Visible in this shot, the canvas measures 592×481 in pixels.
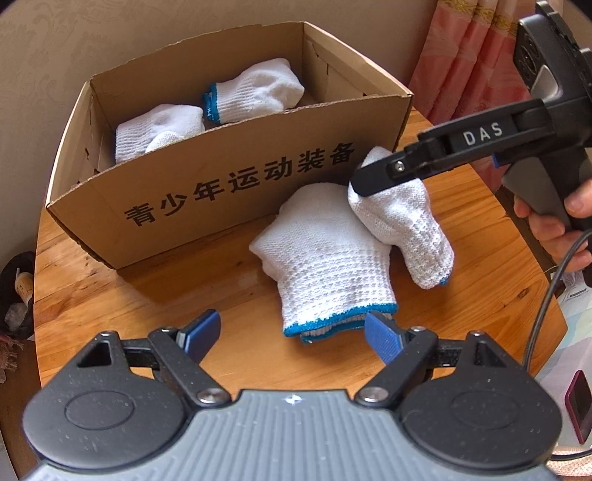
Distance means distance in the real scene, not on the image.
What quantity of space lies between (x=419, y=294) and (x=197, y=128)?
0.28 meters

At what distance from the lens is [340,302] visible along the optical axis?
175 mm

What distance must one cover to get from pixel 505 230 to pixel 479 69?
67.2 cm

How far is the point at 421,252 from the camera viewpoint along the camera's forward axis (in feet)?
0.61

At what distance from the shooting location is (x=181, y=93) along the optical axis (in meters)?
0.30

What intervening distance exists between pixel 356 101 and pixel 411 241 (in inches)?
4.31

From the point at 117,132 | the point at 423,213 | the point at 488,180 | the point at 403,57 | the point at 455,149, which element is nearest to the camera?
the point at 455,149

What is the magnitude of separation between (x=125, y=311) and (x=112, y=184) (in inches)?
4.73

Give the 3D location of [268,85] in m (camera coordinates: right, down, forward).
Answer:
(-0.029, -0.199, 0.294)

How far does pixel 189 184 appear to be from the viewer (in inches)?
7.26

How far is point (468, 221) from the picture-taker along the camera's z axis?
26.2 cm

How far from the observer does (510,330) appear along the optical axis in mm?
203

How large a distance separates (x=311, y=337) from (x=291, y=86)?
0.929 feet

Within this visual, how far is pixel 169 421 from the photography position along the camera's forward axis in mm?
44

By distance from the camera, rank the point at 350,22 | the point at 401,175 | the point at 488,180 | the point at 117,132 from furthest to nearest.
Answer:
the point at 488,180 > the point at 350,22 > the point at 117,132 > the point at 401,175

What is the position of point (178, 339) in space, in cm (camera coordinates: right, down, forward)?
(-4.5, 3.6, 9.7)

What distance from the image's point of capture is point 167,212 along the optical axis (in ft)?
0.65

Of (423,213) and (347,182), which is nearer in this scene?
(423,213)

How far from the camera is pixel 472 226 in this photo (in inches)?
10.18

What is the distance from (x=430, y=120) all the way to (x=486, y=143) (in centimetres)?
87.3

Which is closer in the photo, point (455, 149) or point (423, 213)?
point (455, 149)

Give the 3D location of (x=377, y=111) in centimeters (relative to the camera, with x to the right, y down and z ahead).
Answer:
(6.7, -10.7, 19.0)

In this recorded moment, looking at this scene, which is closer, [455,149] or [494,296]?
[455,149]
